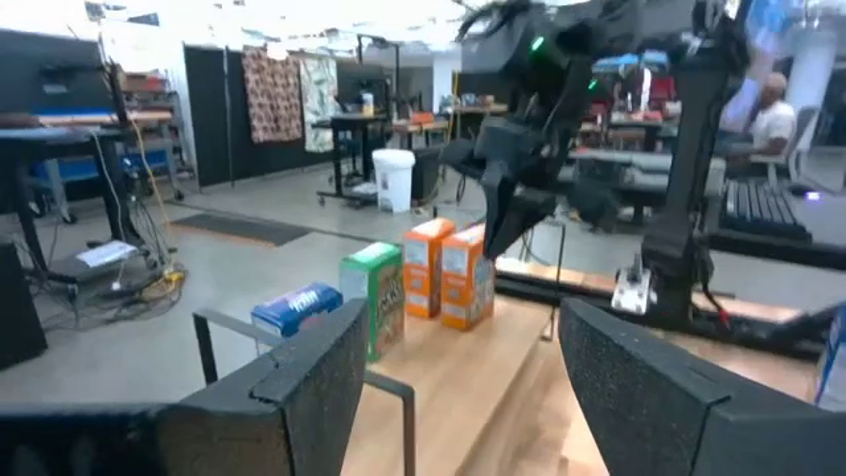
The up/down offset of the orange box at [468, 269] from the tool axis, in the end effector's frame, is 16.1cm down.
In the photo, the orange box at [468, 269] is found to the right of the gripper.
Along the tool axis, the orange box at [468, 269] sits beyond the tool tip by 40.0cm.
